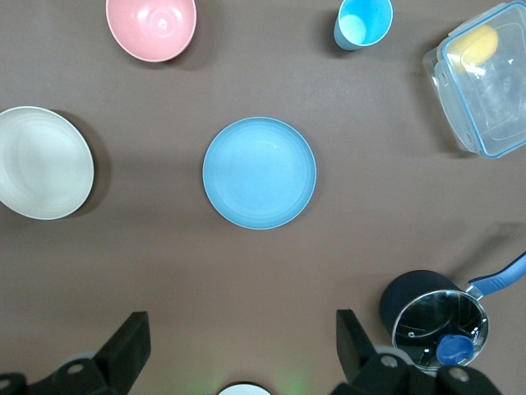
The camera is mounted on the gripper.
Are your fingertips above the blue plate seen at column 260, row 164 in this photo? No.
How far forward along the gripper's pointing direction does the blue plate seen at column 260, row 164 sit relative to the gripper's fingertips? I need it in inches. I'd say 16.3 in.
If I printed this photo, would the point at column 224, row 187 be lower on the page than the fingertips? No.
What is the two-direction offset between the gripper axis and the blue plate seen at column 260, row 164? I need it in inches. You'd move 0.2 in to the right and 2.8 in up.
